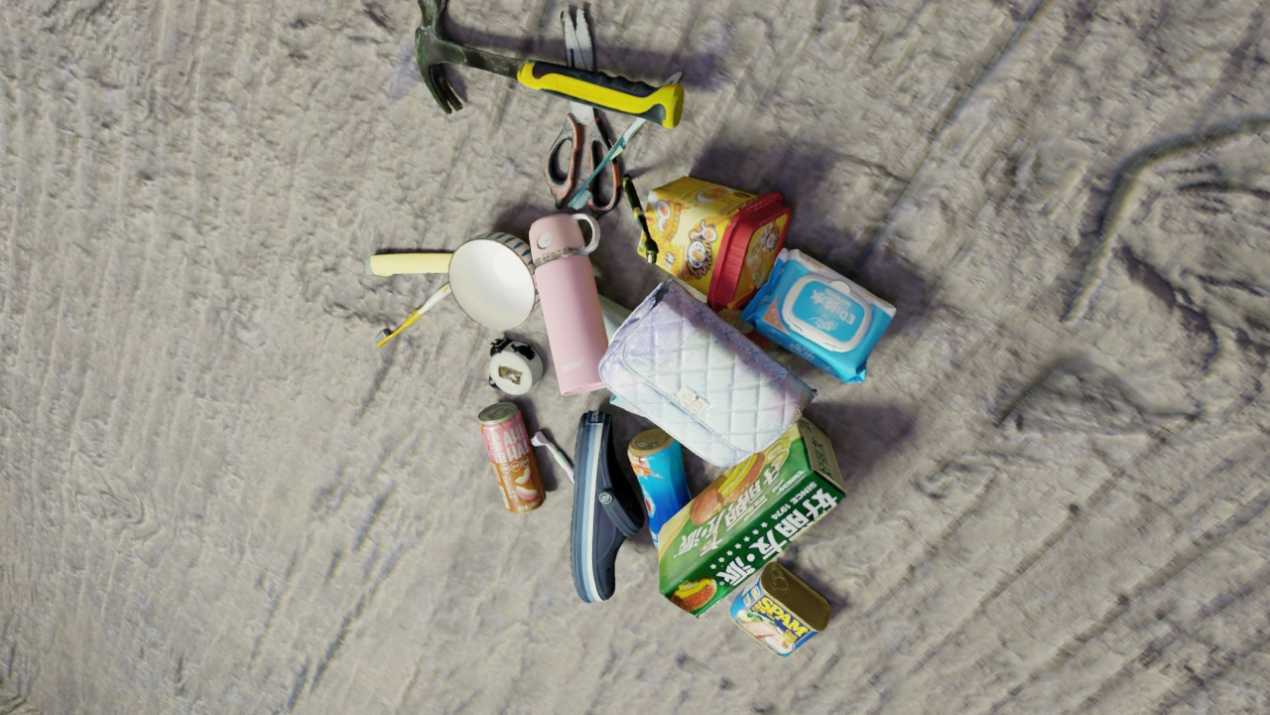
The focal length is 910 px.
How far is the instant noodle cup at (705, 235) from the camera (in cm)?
93.9
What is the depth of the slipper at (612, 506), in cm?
115.9
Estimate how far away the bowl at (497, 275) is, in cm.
108.5
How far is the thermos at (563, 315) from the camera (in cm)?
101.8
